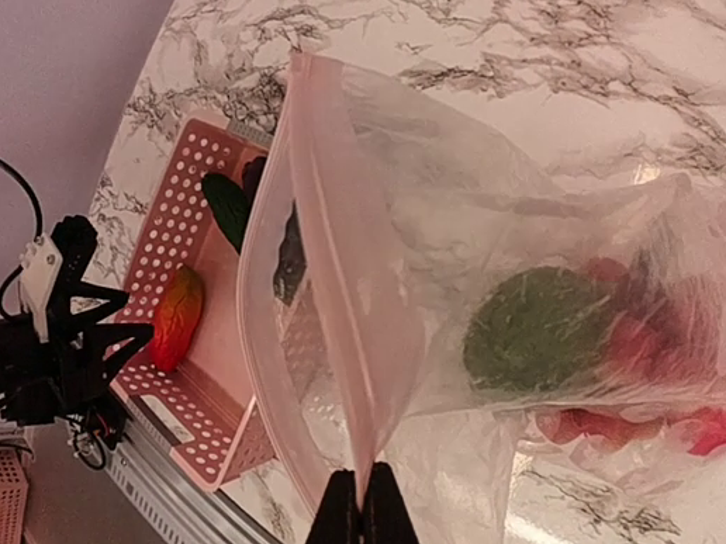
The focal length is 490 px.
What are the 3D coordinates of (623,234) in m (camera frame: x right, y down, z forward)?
(0.186, -0.025, 0.312)

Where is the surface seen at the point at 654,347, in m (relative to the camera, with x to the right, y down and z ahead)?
(0.194, 0.053, 0.281)

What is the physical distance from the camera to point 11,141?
562mm

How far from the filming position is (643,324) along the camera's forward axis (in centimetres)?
28.9

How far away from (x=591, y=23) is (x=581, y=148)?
0.364 ft

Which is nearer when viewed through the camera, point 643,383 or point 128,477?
point 643,383

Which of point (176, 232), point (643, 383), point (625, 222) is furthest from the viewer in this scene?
point (176, 232)

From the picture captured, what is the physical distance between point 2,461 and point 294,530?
2.284ft

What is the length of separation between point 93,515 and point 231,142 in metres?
0.597

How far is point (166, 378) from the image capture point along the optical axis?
47.6 cm

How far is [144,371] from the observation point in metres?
0.470

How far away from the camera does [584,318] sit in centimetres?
30.3

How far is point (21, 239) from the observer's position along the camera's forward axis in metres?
0.633

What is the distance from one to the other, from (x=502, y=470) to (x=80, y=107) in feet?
2.418

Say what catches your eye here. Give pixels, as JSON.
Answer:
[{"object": "zip-top bag", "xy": [500, 219]}]

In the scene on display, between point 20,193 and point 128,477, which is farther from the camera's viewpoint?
point 20,193

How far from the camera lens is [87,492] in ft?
2.018

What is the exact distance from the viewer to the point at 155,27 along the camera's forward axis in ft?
2.227
